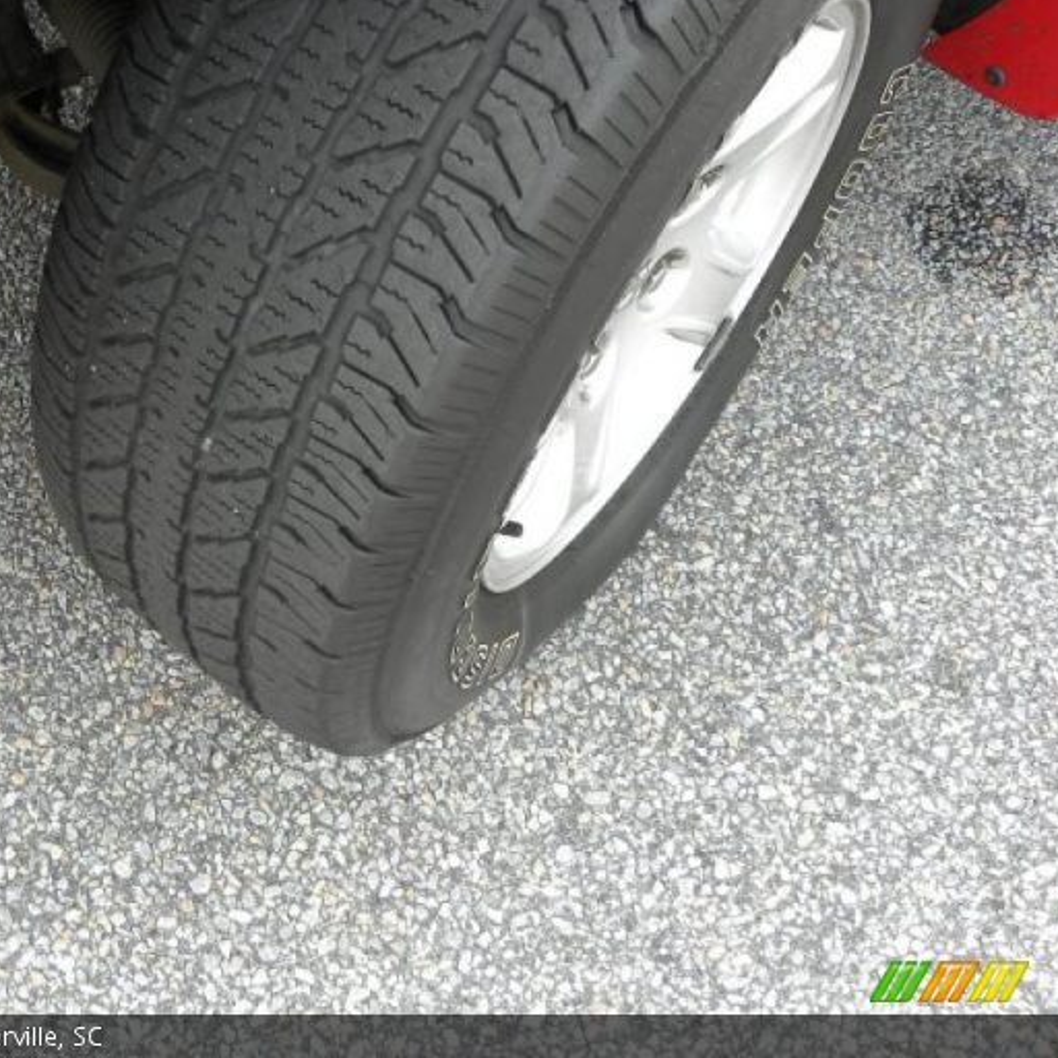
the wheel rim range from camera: 150 cm
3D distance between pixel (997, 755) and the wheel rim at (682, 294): 38 cm
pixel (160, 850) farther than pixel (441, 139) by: 36 cm
